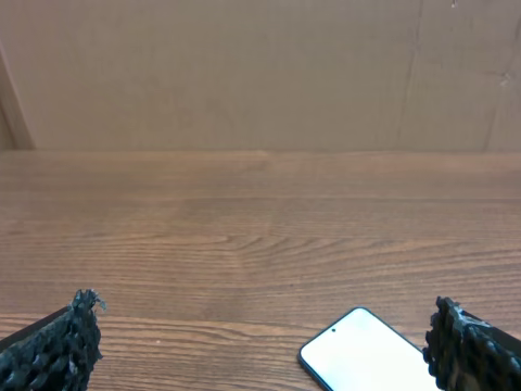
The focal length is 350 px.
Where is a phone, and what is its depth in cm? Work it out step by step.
Location: (357, 357)
Edge pixels: (301, 349), (418, 349)
Span in pixels = 418 - 301 = 117 px
Real span ≈ 8.8 cm
Distance from the camera = focal length × real span / span in pixels = 350 × 8.8 / 117 = 26.3 cm
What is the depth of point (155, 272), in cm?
36.0
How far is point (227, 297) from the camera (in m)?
0.33
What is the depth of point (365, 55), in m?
0.54
